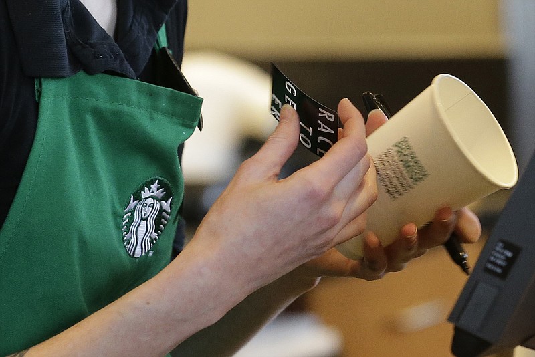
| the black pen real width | 1.1 centimetres |
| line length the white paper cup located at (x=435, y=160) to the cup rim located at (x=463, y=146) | 1.9 centimetres |
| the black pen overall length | 14.6 centimetres |
